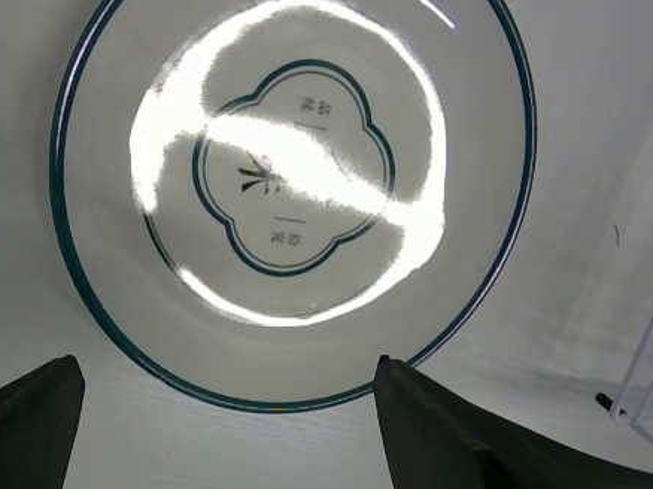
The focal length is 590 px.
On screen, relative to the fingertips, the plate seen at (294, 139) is higher.
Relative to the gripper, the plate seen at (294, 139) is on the right.
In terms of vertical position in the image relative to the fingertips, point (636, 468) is further down.
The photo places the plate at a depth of 21 cm.
